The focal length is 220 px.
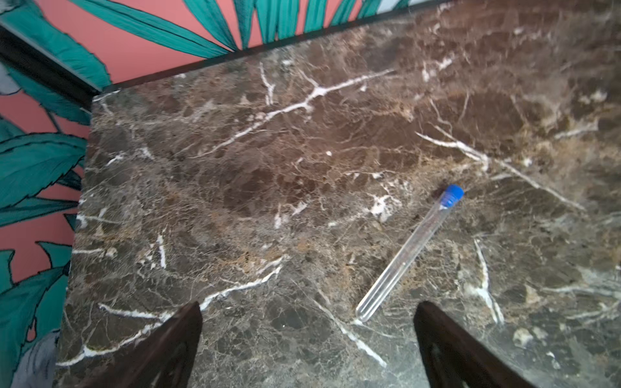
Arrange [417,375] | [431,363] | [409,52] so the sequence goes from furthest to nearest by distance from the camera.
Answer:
[409,52] > [417,375] > [431,363]

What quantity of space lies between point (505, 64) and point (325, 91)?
0.221m

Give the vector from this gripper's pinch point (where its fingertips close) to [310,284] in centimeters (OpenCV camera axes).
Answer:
(0.6, 4.6, 13.9)

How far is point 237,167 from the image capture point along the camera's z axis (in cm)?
28.5

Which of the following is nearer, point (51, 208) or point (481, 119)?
point (481, 119)

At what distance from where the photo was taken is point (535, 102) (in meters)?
0.248

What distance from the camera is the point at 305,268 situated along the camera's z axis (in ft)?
0.785

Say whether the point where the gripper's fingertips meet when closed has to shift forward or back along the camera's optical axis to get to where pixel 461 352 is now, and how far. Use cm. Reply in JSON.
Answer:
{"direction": "back", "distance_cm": 2.6}

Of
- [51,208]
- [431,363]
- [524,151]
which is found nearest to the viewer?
[431,363]

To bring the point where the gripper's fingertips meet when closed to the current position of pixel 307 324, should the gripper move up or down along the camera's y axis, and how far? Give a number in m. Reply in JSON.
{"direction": "down", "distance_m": 0.081}

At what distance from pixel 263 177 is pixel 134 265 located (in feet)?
0.625

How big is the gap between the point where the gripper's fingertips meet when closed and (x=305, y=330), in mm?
155

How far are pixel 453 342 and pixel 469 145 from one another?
241 mm

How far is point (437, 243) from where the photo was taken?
22.5cm

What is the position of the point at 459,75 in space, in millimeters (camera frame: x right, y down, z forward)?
(192, -132, 271)

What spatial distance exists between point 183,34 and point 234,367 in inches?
16.42

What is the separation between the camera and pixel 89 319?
26.2 cm

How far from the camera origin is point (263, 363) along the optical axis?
0.222m

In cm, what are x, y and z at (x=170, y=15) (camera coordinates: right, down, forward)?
(-18.6, -22.5, 30.1)

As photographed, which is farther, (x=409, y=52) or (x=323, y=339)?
(x=409, y=52)

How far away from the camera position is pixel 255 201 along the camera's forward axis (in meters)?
0.269

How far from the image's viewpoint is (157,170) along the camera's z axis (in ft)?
0.993

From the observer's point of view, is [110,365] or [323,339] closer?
[323,339]

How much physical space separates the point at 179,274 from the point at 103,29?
1.091 feet

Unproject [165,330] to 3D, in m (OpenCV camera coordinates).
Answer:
(-0.048, 0.046, 0.074)

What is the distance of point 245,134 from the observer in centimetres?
29.7

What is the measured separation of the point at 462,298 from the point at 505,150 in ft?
0.517
